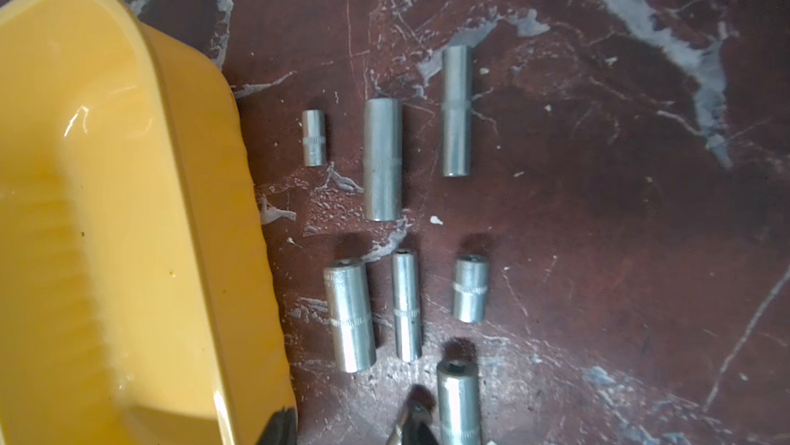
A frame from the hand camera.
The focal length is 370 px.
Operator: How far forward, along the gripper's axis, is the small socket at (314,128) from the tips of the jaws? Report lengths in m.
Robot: 0.110
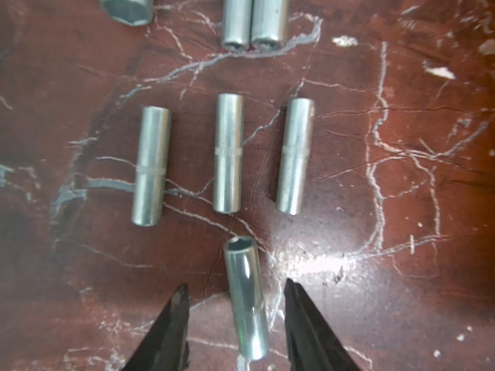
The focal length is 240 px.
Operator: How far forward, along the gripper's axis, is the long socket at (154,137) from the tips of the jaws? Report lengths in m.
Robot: 0.027
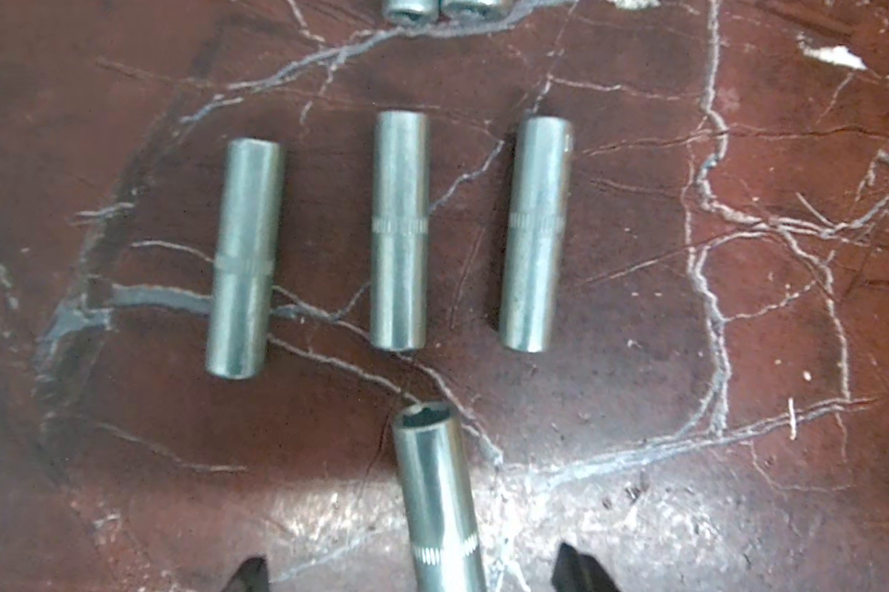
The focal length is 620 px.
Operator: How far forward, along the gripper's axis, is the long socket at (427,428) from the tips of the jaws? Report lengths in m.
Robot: 0.034
